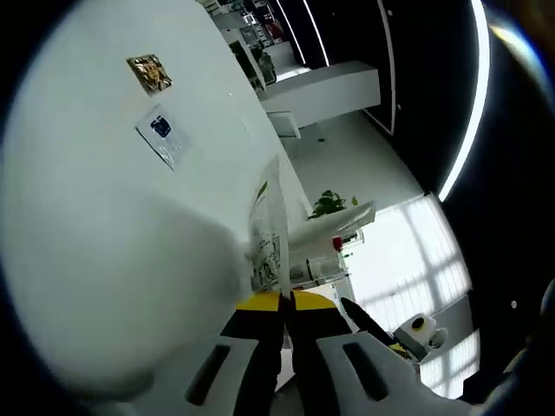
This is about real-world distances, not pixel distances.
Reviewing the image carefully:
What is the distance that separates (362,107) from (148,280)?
354.7 centimetres

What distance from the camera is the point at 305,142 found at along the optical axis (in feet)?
11.61

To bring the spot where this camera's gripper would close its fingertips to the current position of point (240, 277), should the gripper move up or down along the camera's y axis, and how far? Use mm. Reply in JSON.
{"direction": "down", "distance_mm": 39}

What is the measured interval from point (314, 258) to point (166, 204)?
7.09 inches

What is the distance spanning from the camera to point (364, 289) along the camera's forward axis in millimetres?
2118

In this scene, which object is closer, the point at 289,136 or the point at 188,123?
the point at 188,123

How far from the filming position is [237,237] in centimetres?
24.6

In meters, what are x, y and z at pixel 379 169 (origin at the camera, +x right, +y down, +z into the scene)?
(1.676, -0.652, 2.790)

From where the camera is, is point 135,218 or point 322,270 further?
point 322,270

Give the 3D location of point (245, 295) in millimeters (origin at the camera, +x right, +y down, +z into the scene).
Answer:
(-46, 112, 212)

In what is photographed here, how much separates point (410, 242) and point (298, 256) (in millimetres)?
2674

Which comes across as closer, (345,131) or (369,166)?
(369,166)

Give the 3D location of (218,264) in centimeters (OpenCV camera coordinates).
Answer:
(-6.9, 6.2, 18.5)

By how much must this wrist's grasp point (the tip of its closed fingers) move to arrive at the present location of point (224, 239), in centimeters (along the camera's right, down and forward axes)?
(-6.8, -1.1, 9.0)

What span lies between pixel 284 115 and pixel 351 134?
107.02 inches

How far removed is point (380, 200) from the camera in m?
2.56

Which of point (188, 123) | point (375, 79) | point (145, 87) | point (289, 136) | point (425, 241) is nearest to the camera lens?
point (145, 87)

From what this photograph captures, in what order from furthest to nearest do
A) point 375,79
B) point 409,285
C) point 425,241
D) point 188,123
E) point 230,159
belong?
1. point 375,79
2. point 425,241
3. point 409,285
4. point 230,159
5. point 188,123

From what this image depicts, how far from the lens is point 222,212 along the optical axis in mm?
232

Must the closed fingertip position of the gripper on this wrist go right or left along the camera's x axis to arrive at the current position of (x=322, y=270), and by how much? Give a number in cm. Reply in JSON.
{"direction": "right", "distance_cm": 5.3}

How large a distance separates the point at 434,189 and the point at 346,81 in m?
2.30

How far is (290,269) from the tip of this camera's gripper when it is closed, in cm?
10.6

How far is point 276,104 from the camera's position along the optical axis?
8.431 ft

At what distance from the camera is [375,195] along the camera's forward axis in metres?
2.62

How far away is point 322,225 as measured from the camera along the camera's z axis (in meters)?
0.23

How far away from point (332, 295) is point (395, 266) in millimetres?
1494

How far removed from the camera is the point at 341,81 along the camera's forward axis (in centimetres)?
230.5
